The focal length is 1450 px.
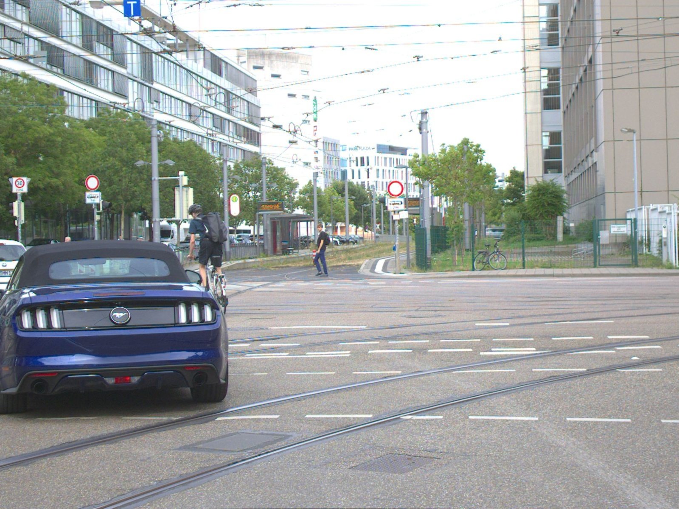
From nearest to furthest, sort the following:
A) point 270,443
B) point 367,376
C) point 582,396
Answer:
point 270,443 < point 582,396 < point 367,376

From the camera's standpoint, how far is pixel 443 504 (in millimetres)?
7808

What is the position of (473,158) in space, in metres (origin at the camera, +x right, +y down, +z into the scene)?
(5.15, -3.67, 55.86)

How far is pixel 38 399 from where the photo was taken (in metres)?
11.4

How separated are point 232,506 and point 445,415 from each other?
3699 millimetres

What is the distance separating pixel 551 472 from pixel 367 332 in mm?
11123

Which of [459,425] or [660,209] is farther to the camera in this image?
[660,209]

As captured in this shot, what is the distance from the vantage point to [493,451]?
944 centimetres

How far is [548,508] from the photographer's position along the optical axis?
7.76 meters

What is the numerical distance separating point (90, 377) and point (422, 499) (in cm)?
371

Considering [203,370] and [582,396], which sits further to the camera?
[582,396]

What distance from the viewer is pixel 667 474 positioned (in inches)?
342

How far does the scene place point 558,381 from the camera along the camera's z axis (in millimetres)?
13004

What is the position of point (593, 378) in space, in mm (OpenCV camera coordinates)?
(2321, 1127, 13341)

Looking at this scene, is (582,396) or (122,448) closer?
(122,448)

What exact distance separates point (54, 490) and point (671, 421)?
15.9ft

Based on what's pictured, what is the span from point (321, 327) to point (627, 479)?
12.7 metres

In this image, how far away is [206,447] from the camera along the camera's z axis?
9565mm

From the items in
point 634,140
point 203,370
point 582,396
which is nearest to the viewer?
point 203,370

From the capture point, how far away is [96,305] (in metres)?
10.7

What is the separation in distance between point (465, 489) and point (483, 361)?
7097 mm

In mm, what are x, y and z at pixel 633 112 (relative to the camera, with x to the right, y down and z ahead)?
(13212, -6360, 65482)

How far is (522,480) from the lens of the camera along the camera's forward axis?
8.42 meters
